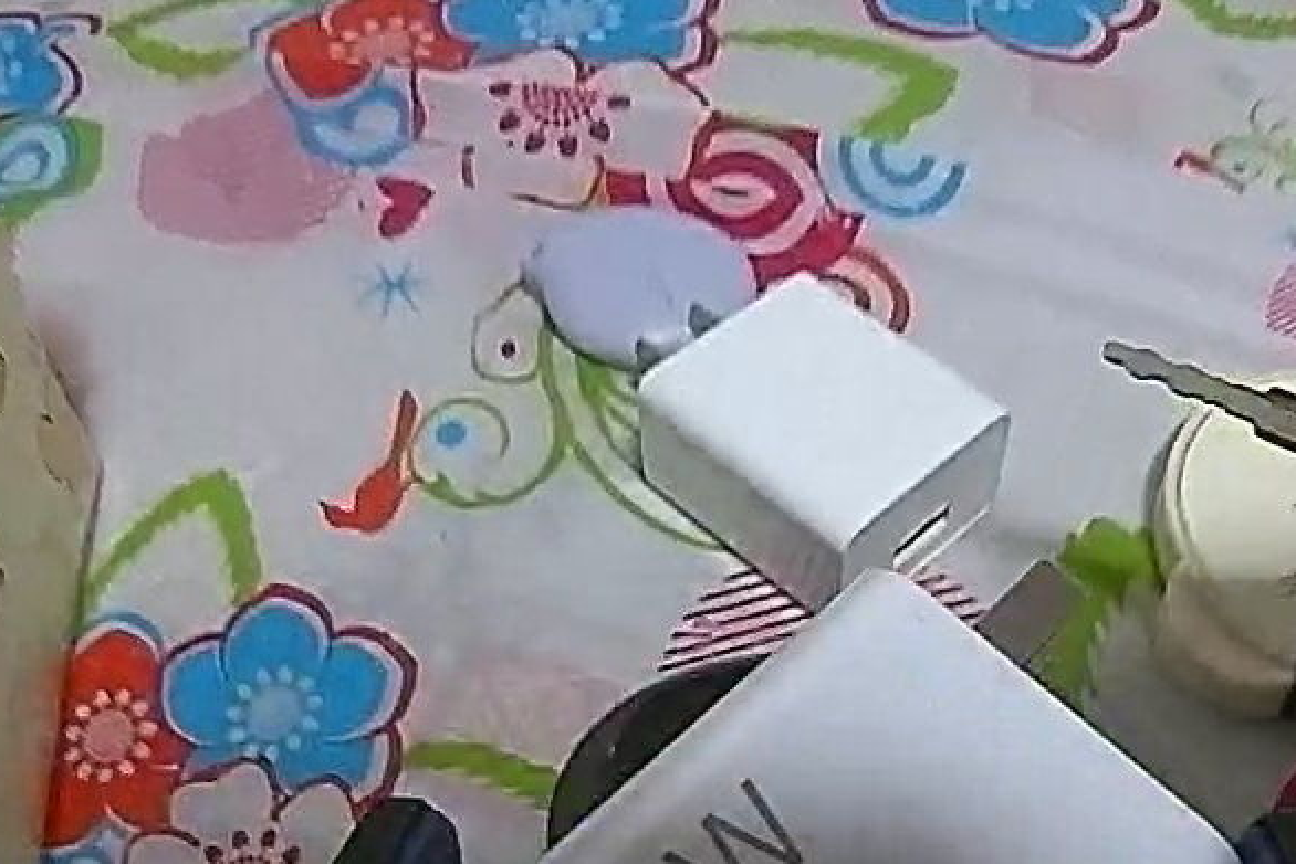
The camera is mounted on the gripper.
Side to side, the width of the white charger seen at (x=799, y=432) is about 5 cm.
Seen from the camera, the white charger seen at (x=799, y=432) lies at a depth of 20 cm.
